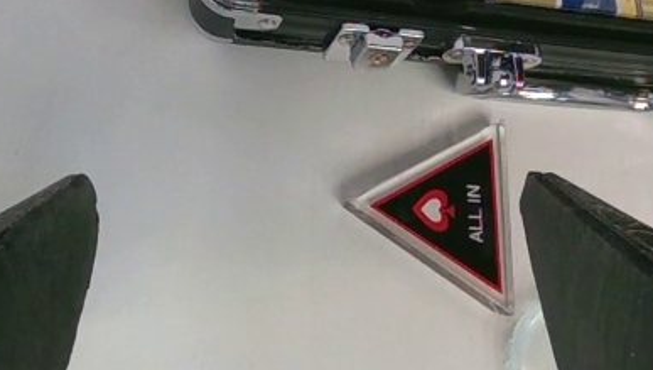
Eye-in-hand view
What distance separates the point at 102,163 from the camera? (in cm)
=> approximately 23.1 cm
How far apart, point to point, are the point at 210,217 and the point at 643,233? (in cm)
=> approximately 15.5 cm
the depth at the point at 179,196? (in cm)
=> approximately 23.7 cm
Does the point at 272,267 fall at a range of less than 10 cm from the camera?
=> no
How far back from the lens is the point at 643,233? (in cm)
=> approximately 10.9 cm
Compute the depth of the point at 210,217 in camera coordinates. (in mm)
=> approximately 239 mm
